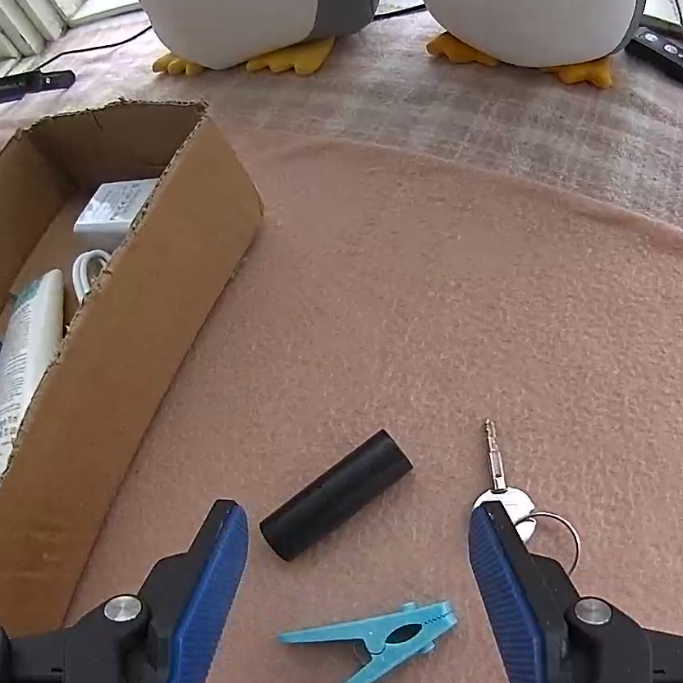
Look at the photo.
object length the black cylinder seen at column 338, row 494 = 5 cm.
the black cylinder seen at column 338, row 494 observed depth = 16 cm.
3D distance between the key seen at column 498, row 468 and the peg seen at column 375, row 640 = 7 cm.
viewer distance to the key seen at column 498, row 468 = 16 cm.
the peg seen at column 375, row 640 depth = 14 cm.
